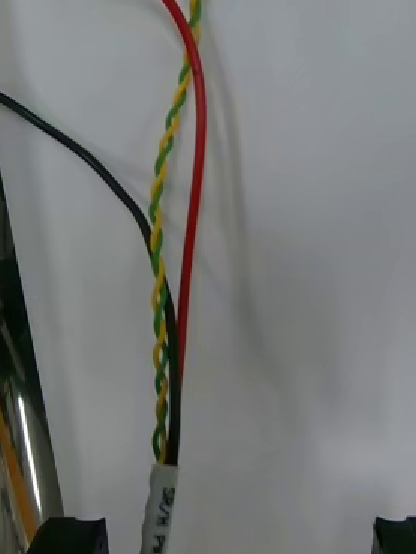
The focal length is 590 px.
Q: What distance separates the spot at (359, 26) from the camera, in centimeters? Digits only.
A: 10.1
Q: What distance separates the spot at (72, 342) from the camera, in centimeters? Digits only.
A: 13.7
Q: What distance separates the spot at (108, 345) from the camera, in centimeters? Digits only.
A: 13.4
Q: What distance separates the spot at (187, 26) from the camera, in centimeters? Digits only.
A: 10.8
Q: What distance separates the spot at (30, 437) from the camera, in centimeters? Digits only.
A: 14.4
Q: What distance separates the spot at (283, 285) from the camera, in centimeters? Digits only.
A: 11.8
